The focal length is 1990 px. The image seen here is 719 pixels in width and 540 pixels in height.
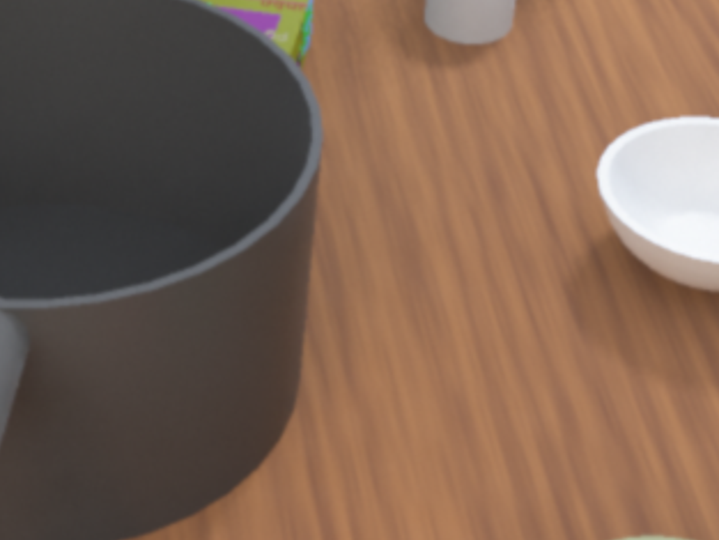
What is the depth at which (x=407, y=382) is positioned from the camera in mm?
643

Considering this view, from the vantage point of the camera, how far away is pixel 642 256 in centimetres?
67.4

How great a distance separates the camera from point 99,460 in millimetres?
556

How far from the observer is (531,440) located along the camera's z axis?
24.64 inches

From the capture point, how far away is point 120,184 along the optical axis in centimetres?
69.0

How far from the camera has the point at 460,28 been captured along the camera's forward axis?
0.798m

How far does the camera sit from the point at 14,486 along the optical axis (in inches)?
21.92

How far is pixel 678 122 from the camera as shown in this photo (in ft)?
2.346
